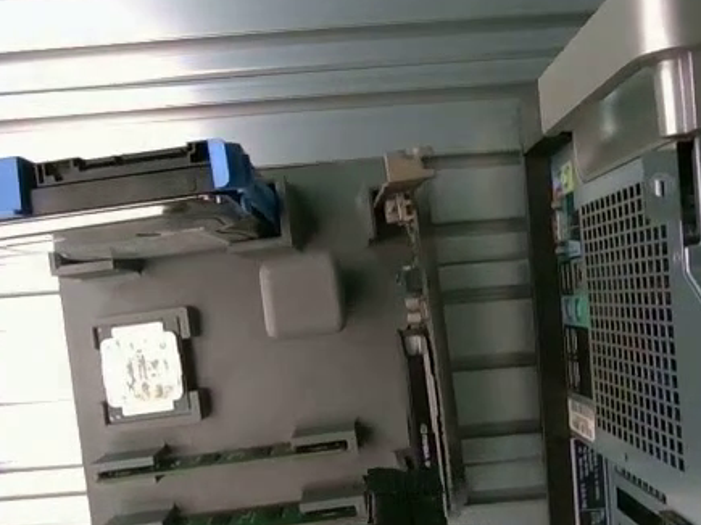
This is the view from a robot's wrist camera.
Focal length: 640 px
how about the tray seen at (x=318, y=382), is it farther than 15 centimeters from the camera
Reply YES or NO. YES
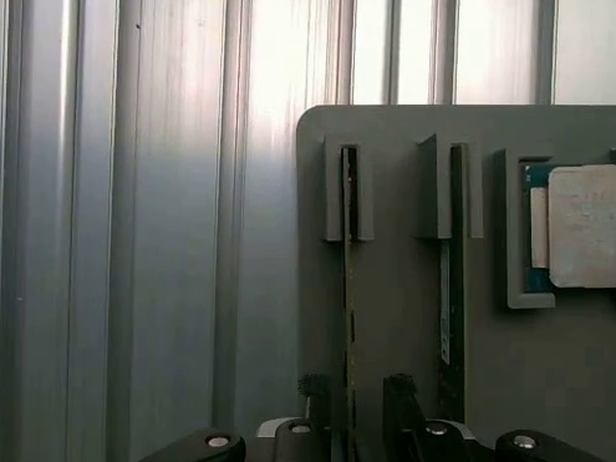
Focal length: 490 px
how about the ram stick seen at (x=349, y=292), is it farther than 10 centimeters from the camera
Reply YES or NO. YES
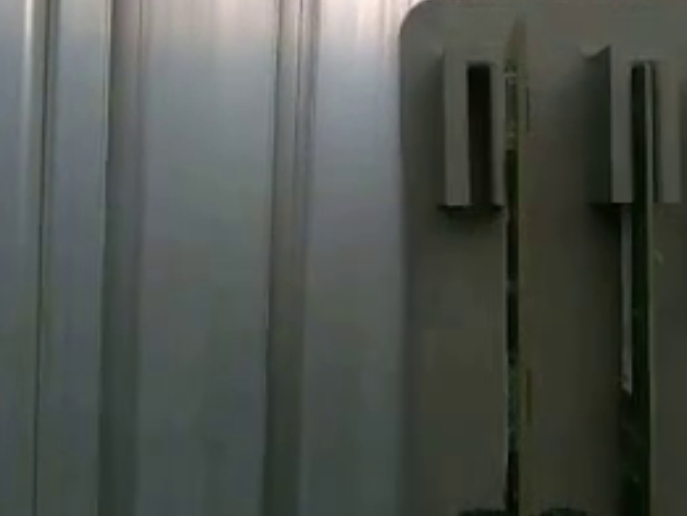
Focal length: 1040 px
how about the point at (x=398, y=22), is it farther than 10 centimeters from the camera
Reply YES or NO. YES
